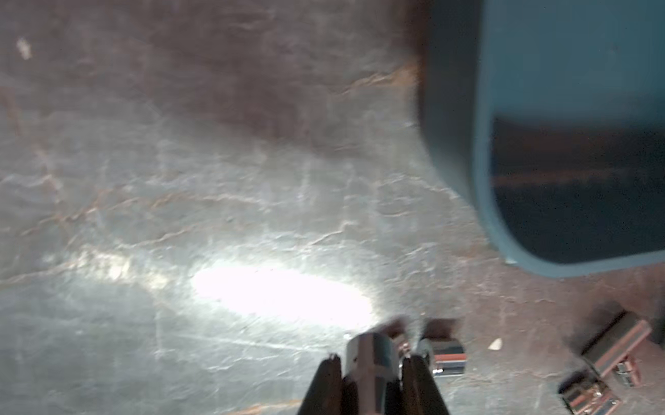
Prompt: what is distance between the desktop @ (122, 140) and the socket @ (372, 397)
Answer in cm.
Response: My estimate is 12.7cm.

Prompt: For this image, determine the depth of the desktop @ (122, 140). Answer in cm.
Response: 14.3cm from the camera.

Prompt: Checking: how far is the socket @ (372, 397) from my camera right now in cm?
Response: Somewhere near 8.0cm.

